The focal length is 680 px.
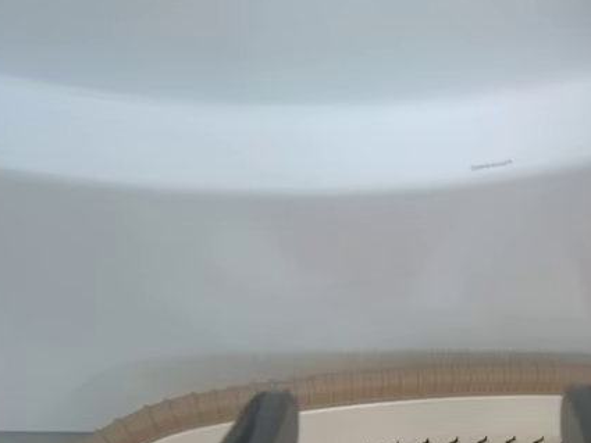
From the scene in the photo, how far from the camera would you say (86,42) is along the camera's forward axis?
0.520 ft

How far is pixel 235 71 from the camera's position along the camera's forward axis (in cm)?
16.1

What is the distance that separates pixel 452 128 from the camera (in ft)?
0.543

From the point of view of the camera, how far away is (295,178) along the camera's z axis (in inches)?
7.01

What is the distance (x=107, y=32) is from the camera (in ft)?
0.514

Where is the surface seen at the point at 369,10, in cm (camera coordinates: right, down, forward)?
(1.6, -4.5, 14.6)

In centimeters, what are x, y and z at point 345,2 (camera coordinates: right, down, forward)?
(1.1, -4.5, 14.5)

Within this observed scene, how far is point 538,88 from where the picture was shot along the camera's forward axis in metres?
0.155

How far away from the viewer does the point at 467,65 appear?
15.3 cm

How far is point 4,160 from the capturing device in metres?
0.183

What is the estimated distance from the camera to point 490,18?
14.4 centimetres
